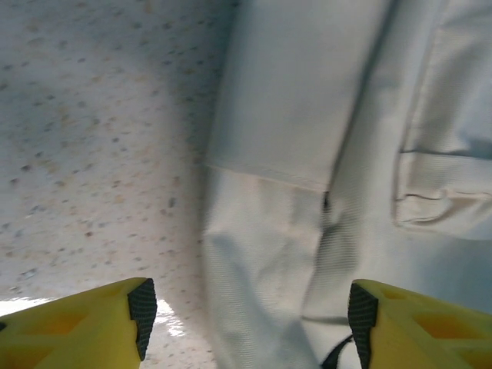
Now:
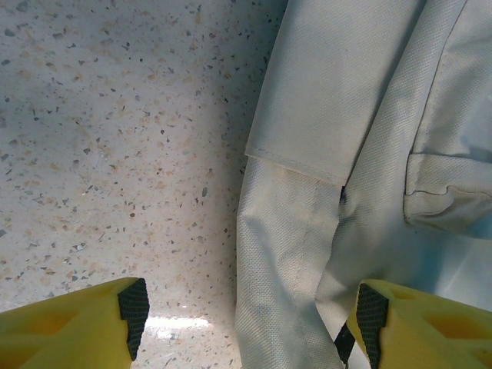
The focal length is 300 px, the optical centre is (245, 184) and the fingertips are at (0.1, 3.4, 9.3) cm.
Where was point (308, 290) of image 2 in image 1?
[292, 308]
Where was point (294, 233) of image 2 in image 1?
[272, 247]
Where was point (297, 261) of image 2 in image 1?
[277, 278]
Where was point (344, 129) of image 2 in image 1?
[321, 128]
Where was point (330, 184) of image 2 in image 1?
[309, 190]
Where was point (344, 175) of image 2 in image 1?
[324, 180]
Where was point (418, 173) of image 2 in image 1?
[410, 174]
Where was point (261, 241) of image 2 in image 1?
[232, 260]
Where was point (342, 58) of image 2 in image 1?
[315, 44]
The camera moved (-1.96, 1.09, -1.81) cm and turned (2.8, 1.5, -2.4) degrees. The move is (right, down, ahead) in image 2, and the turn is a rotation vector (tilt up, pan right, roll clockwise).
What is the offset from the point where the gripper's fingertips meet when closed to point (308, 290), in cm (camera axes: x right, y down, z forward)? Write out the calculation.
Same point in image 1: (292, 308)
Lens distortion: small
With the camera's turn undone = (292, 308) rotated by (-2.8, -1.5, 2.4) degrees = (279, 327)
Shift in y = 327 - 290 = 37 px
Pixels from centre = 327 - 184 = 143 px
Depth = (focal length * move down - pixels from centre * move ahead) / shift = (300 * 1.09 - 143 * (-1.81)) / 37 = (327 - (-258.83)) / 37 = 585.83 / 37 = 15.8 cm
Right of the camera = (x - centre x) * depth / focal length = (308 - 245) * 15.8 / 300 = 3.3 cm
Down from the camera = (y - centre y) * depth / focal length = (290 - 184) * 15.8 / 300 = 5.6 cm
From the fingertips = (right, down, depth) - fingertips = (3.3, 5.6, 15.8) - (0.1, 3.4, 9.3) = (3.2, 2.2, 6.5) cm
If I closed now, would that point be between the fingertips? no
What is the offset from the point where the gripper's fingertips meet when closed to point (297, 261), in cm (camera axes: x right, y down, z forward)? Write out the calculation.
Same point in image 1: (277, 278)
Lens distortion: small
With the camera's turn undone = (277, 278) rotated by (-2.8, -1.5, 2.4) degrees = (265, 295)
Shift in y = 295 - 261 = 34 px
Pixels from centre = 295 - 184 = 111 px
Depth = (focal length * move down - pixels from centre * move ahead) / shift = (300 * 1.09 - 111 * (-1.81)) / 34 = (327 - (-200.91)) / 34 = 527.91 / 34 = 15.5 cm
Right of the camera = (x - centre x) * depth / focal length = (297 - 245) * 15.5 / 300 = 2.7 cm
Down from the camera = (y - centre y) * depth / focal length = (261 - 184) * 15.5 / 300 = 4.0 cm
From the fingertips = (right, down, depth) - fingertips = (2.7, 4.0, 15.5) - (0.1, 3.4, 9.3) = (2.6, 0.6, 6.2) cm
If I closed now, would that point be between the fingertips? no
